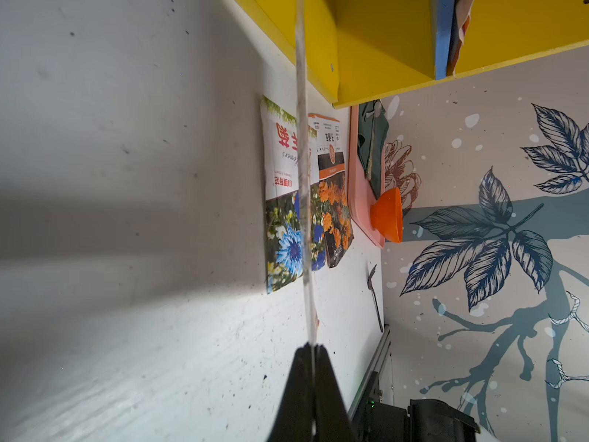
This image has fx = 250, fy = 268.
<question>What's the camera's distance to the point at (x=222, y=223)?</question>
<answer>Approximately 15.9 cm.</answer>
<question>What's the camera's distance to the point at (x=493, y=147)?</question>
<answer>Approximately 57.6 cm.</answer>
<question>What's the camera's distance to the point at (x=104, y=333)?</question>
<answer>Approximately 10.3 cm.</answer>
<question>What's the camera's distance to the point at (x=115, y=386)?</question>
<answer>Approximately 10.6 cm.</answer>
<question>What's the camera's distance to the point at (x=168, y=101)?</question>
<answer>Approximately 12.9 cm.</answer>
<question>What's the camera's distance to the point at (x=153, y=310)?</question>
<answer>Approximately 12.0 cm.</answer>
